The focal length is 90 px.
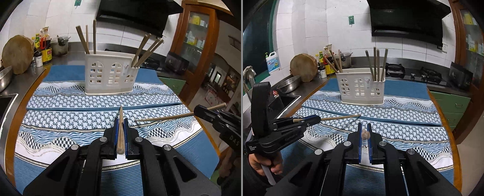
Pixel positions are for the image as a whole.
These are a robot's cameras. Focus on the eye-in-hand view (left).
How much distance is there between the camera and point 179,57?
90.2cm

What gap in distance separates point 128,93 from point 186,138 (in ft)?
0.923

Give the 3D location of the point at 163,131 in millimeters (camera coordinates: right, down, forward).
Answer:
(126, 102, 248)

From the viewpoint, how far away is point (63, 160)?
49 millimetres

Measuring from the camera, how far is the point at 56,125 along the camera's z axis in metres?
0.194

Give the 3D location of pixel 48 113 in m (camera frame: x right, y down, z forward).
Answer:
(-0.216, 0.048, 0.208)

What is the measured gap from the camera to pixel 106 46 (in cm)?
97.2

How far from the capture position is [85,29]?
77.3 cm

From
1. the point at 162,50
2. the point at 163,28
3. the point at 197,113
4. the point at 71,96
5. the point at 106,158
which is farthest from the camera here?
the point at 162,50

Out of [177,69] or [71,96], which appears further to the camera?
[177,69]

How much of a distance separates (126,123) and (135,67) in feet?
0.825

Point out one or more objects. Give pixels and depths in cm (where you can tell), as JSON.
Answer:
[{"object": "pale wooden chopstick", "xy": [121, 130], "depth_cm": 12.2}, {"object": "white perforated plastic utensil holder", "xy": [110, 77], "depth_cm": 30.1}, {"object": "blue-and-white patterned woven mat", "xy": [72, 104], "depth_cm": 26.1}, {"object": "wooden glass-fronted cabinet", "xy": [194, 41]}, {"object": "round wooden-edged table", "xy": [19, 109]}]

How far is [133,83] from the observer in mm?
363

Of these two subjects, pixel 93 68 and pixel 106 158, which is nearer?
pixel 106 158

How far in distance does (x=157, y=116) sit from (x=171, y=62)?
39.90 inches

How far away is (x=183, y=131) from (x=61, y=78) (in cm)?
54.5

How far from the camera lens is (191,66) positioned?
1.004m

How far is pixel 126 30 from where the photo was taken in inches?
36.41
